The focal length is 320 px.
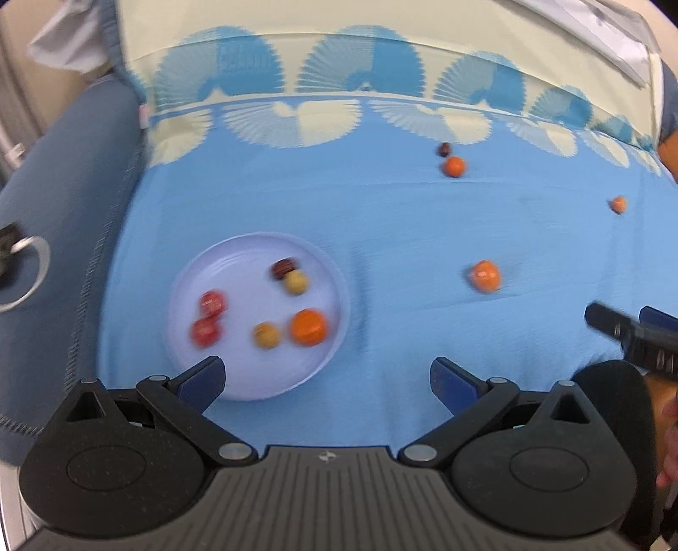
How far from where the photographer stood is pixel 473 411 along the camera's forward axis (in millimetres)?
75

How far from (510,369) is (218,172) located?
50.6 cm

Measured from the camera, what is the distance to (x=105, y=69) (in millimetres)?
431

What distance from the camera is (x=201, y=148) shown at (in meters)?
0.506

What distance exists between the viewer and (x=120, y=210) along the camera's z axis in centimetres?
39.9

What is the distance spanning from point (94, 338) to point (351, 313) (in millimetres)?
303

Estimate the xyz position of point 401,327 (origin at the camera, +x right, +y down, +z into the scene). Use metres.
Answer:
(0.078, 0.048, 0.333)

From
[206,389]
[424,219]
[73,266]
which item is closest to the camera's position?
[206,389]

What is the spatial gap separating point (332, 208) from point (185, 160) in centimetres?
29.1

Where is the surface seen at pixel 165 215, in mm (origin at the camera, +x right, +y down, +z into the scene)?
(-245, -102, 418)

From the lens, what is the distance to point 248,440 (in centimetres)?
26.8

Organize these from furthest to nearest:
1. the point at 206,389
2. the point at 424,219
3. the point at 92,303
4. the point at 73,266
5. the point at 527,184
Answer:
1. the point at 527,184
2. the point at 424,219
3. the point at 92,303
4. the point at 73,266
5. the point at 206,389

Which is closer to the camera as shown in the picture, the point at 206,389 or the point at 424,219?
the point at 206,389

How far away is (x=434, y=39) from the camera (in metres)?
0.479

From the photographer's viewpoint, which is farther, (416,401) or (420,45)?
(420,45)

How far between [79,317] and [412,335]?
380mm

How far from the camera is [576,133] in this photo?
0.601m

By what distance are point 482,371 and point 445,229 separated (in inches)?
7.92

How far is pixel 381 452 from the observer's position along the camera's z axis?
0.060 m

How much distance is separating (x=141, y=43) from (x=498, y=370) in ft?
2.581

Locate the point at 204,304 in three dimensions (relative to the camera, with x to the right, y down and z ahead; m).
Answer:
(-0.133, 0.023, 0.317)

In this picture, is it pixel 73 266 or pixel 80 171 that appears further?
pixel 80 171

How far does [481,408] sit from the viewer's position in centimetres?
7.6
